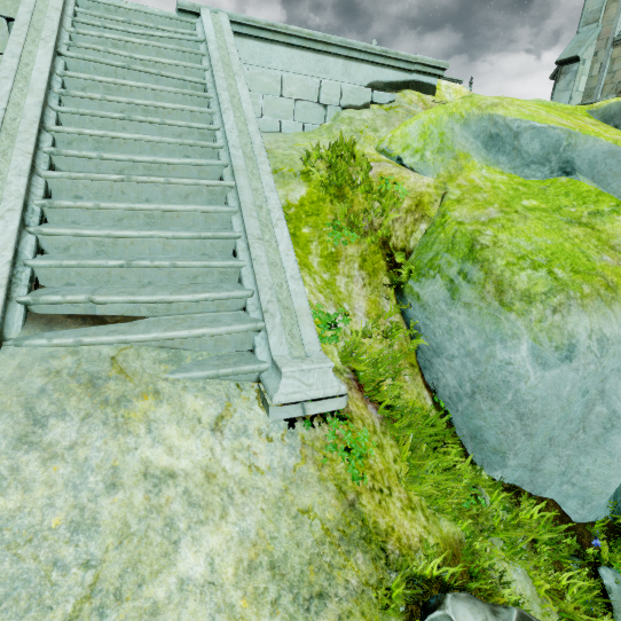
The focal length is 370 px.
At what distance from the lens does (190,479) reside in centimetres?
264

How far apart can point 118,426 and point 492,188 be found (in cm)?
619

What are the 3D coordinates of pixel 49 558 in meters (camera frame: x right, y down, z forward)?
(-1.46, 1.39, 2.06)

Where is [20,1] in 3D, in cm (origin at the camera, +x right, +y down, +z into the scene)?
(-436, -465, 537)

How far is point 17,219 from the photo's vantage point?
10.7ft

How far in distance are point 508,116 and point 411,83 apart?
128 inches

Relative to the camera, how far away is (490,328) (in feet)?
14.4

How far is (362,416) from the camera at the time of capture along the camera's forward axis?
12.6 feet

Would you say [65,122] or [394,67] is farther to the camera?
[394,67]

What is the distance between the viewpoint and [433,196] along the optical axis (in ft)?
19.3

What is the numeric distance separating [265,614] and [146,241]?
3.36m

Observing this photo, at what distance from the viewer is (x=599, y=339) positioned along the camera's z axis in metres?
4.13

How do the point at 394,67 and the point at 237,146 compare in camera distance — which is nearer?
the point at 237,146

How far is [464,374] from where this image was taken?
4.66m

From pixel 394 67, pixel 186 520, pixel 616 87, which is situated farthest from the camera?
pixel 616 87

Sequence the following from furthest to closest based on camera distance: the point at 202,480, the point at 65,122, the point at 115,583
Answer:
the point at 65,122 → the point at 202,480 → the point at 115,583

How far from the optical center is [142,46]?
567 cm

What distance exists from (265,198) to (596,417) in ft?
15.3

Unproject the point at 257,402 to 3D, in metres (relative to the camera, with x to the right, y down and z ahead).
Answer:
(-0.47, 0.82, 3.27)

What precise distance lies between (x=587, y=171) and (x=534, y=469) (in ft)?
15.5

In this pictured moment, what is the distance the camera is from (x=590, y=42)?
13.2 metres

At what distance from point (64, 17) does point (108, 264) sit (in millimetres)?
4744

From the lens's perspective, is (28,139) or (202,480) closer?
(202,480)
